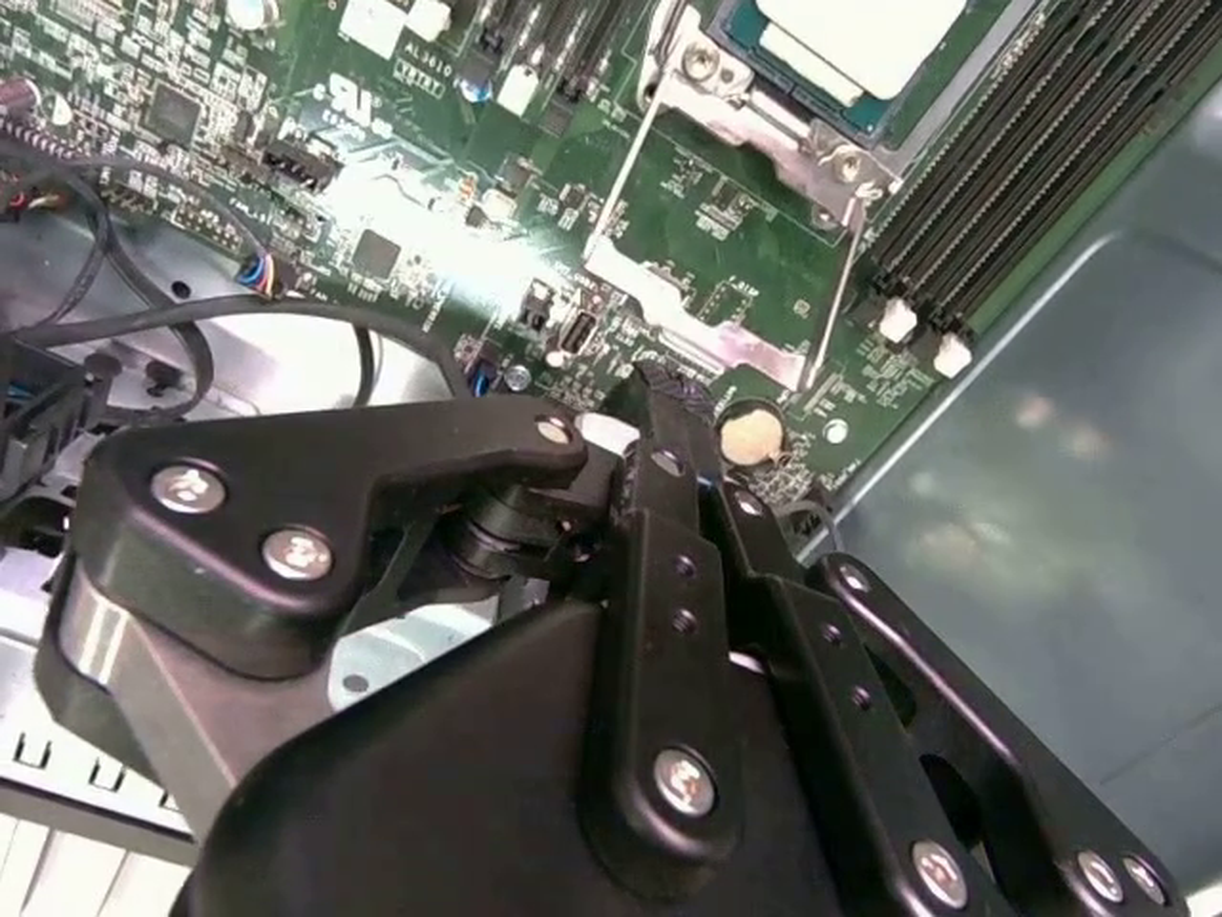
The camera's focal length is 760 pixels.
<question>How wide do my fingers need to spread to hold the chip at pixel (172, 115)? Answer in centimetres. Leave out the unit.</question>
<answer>1.2</answer>
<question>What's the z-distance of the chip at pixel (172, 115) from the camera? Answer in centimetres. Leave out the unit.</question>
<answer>19.0</answer>
